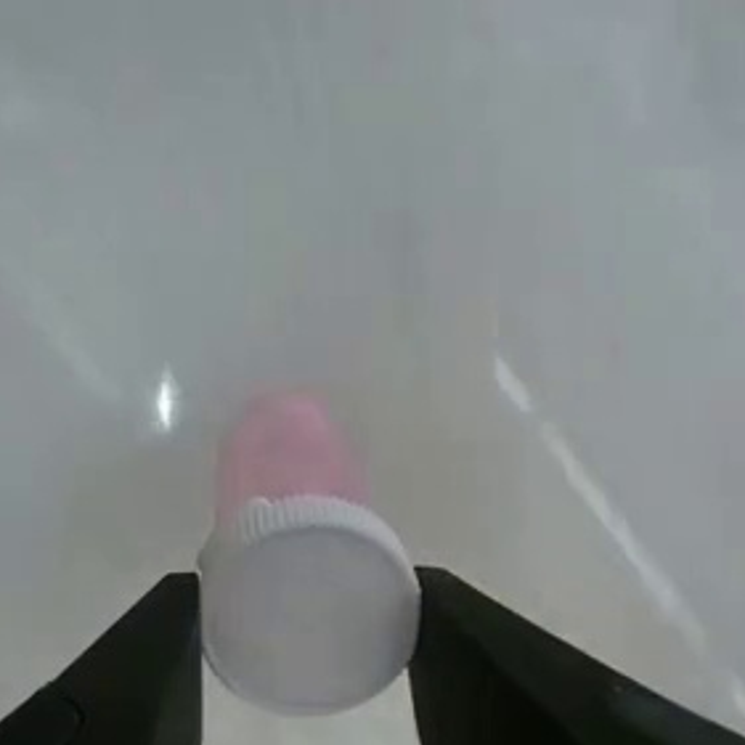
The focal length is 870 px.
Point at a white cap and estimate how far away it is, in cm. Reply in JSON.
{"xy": [311, 589], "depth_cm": 9.7}
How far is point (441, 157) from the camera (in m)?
0.211
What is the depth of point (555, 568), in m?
0.213
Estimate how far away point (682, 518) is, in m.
0.209
